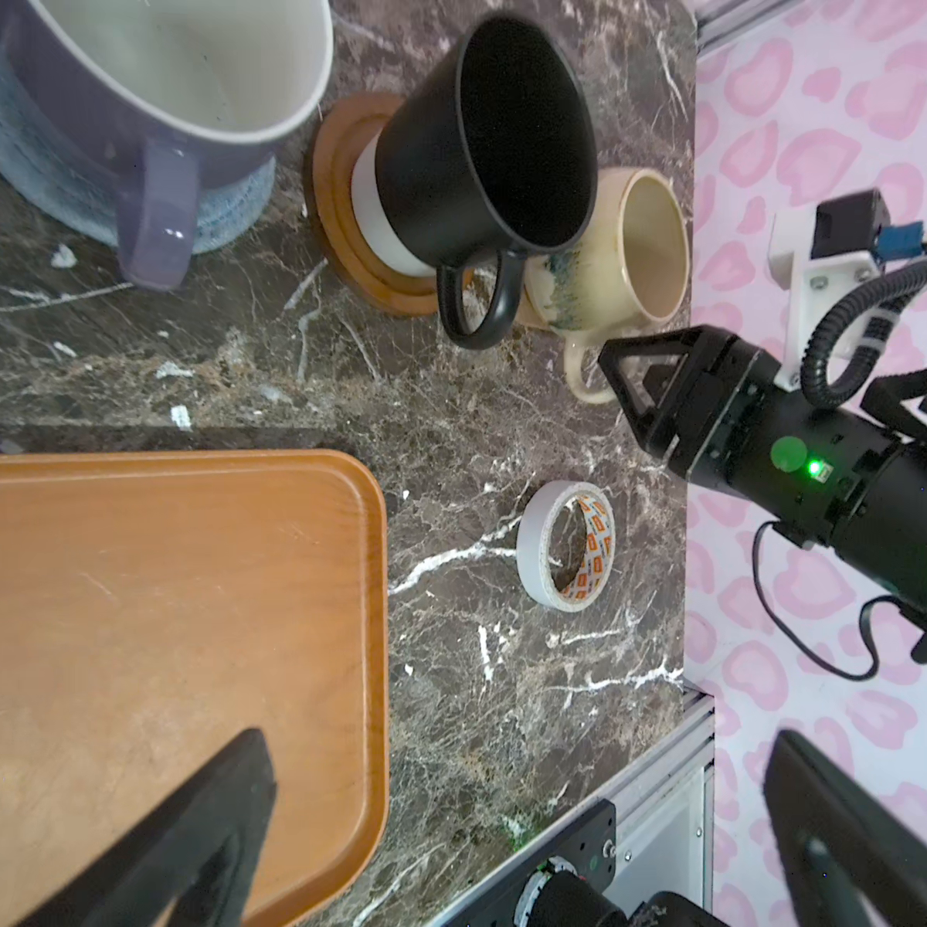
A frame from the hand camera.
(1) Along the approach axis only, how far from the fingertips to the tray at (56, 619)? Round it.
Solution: 4 in
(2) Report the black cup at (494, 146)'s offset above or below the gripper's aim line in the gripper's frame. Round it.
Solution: up 4 in
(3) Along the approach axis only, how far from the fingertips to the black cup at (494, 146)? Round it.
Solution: 10 in
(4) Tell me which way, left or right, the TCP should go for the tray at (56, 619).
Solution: left
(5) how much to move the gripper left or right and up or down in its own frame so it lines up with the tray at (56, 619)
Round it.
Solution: left 7 in / down 2 in
